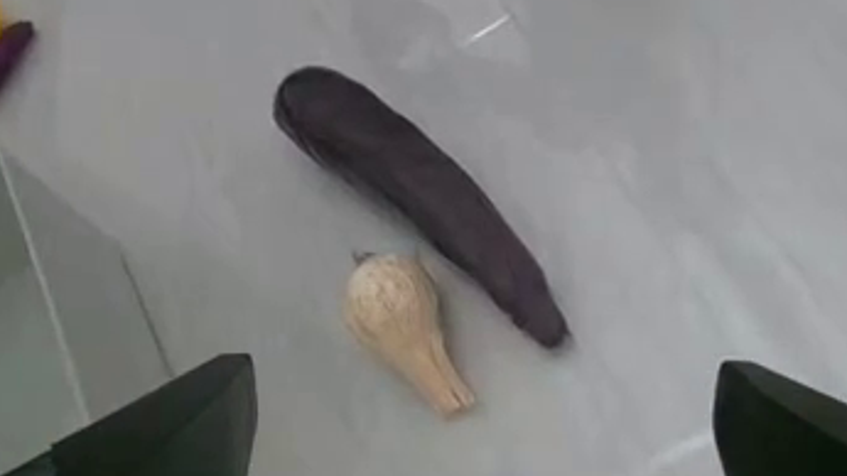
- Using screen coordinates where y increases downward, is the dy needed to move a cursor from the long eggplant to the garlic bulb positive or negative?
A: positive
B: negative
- A
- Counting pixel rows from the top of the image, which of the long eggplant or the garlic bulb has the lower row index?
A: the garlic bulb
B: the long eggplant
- B
